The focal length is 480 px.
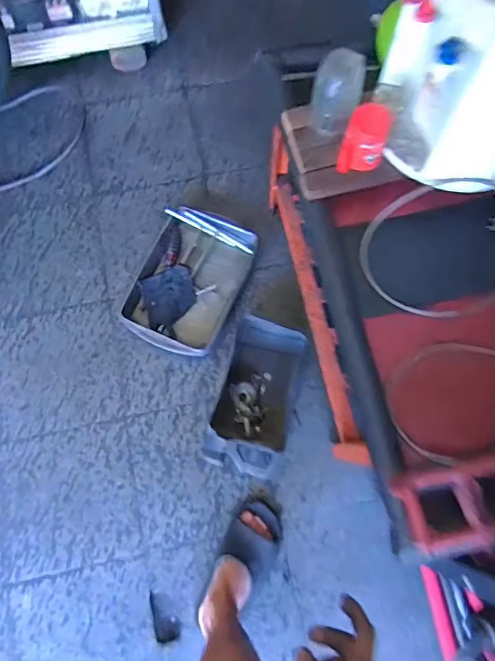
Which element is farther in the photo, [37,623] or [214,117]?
[214,117]

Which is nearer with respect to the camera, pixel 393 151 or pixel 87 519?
pixel 393 151

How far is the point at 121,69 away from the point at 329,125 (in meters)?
0.853

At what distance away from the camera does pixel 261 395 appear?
43.83 inches

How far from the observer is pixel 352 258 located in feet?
2.810

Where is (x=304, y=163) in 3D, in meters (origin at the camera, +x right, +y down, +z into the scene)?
(0.100, -0.291, 0.833)

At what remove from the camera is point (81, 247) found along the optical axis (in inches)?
48.52

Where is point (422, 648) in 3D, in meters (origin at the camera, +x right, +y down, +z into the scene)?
(0.353, 0.640, 0.961)

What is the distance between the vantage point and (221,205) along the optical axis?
126.1 centimetres

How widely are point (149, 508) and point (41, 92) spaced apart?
45.44 inches

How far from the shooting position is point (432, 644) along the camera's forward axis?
956 mm

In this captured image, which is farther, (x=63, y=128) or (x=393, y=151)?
(x=63, y=128)

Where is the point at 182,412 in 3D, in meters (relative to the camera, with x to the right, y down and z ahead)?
(-0.151, 0.191, 1.115)

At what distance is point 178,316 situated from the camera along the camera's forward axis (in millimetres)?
1167

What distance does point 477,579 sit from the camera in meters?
0.727

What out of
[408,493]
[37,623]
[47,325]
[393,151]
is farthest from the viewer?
[47,325]

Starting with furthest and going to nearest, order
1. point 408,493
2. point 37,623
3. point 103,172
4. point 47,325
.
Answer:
point 103,172 → point 47,325 → point 37,623 → point 408,493

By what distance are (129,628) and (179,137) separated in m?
1.199

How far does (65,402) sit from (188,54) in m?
1.016

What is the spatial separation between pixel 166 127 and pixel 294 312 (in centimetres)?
64.4

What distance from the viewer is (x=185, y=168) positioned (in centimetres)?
128.8

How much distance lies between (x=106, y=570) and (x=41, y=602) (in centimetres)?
14.4

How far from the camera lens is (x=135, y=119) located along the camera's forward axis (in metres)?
1.336
